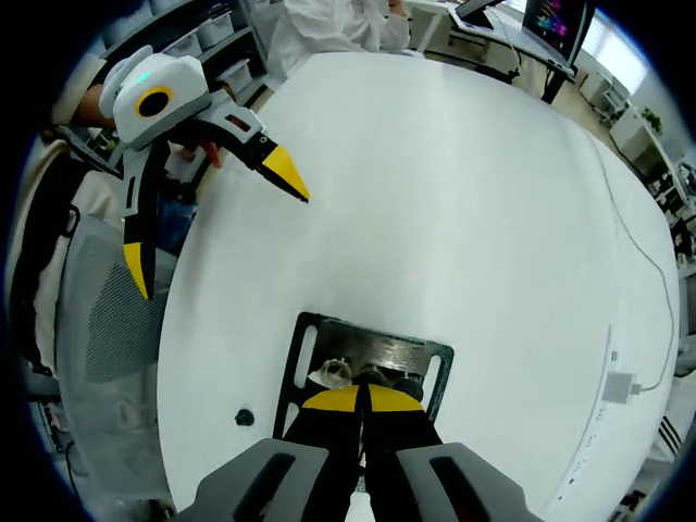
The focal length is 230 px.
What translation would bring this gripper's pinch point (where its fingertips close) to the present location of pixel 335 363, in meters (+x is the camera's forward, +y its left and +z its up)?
(0.012, 0.019, 0.007)

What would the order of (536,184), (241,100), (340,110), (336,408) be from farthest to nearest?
1. (241,100)
2. (340,110)
3. (536,184)
4. (336,408)

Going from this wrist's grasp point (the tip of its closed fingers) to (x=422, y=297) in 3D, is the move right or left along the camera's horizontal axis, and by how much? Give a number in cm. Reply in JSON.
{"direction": "right", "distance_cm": 5.0}

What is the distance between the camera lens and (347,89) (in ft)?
0.867

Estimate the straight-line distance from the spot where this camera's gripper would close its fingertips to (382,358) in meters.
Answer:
0.023

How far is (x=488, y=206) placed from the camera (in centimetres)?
20.8

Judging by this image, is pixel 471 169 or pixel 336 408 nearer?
pixel 336 408

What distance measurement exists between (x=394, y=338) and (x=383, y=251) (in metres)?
0.085

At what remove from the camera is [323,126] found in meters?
0.245

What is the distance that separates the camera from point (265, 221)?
0.720 ft

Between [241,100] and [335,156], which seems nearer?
[335,156]

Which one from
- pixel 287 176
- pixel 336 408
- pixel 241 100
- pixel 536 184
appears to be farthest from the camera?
pixel 241 100

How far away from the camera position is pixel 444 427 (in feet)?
0.545

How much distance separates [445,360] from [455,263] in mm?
86

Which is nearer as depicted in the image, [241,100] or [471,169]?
[471,169]

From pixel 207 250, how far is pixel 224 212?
0.049 metres

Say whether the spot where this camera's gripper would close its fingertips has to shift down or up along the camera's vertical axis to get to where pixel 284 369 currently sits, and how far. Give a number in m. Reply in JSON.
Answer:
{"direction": "down", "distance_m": 0.020}

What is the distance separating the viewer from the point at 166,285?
8.92 inches

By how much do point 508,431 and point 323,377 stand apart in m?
0.197

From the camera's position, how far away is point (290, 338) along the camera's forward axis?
0.632 ft

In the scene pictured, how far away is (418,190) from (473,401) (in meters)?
0.210

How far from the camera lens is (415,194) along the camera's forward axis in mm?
215

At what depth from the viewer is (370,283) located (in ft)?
0.651

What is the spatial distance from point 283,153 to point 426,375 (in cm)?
21.0

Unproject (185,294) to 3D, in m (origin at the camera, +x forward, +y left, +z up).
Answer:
(0.210, 0.200, -0.019)

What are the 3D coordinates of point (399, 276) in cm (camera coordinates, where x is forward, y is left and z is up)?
(19.8, -3.5, 0.1)

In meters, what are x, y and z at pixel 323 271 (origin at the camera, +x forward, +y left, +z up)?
(0.204, 0.032, 0.006)
